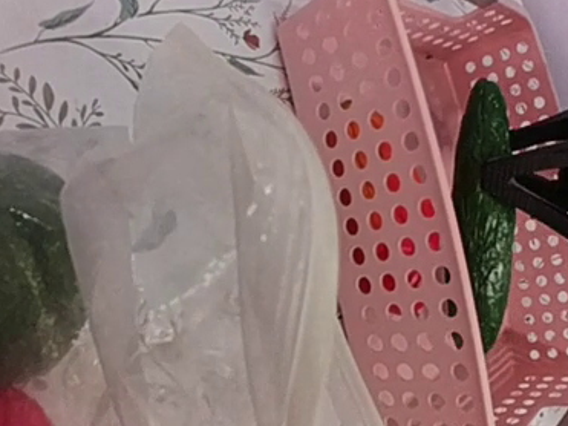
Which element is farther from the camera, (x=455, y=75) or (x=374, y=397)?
(x=455, y=75)

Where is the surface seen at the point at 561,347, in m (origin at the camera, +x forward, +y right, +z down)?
(0.360, 0.216, 0.105)

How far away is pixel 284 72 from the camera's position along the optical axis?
0.918 feet

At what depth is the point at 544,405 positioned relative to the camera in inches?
12.25

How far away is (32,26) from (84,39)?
24 millimetres

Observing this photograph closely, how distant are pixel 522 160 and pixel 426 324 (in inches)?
4.04

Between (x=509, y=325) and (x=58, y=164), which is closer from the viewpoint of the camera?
(x=58, y=164)

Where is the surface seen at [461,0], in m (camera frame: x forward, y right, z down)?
(0.298, 0.112, -0.133)

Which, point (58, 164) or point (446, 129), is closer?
point (58, 164)

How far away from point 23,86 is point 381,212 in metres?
0.164

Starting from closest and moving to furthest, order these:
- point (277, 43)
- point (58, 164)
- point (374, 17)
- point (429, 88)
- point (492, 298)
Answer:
point (58, 164), point (374, 17), point (492, 298), point (277, 43), point (429, 88)

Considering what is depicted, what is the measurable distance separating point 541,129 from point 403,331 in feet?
0.493

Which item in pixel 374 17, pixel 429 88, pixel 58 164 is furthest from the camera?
pixel 429 88

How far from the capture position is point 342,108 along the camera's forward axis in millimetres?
248

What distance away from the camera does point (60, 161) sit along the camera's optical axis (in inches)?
7.06

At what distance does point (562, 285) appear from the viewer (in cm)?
35.8

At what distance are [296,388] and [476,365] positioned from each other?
14.6 centimetres

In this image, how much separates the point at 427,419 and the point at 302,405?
0.169m

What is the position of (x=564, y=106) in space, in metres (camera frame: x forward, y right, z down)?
(0.650, 0.392, -0.148)

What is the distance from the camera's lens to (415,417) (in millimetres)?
233

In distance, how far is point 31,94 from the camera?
185mm

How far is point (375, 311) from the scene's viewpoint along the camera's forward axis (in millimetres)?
247

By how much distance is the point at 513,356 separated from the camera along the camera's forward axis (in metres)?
0.379
